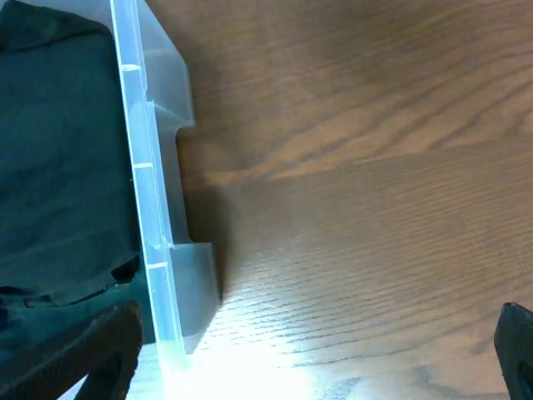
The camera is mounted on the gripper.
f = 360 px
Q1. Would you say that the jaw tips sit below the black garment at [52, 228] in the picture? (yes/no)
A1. Yes

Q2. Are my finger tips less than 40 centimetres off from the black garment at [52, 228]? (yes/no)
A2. Yes

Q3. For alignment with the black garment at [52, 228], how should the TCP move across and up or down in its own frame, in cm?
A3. left: 17.6, then down: 4.5

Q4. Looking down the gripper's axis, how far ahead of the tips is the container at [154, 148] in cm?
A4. 11.1

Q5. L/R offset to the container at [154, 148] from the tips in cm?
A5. left: 8.7

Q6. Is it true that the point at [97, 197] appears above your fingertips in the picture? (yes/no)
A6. Yes

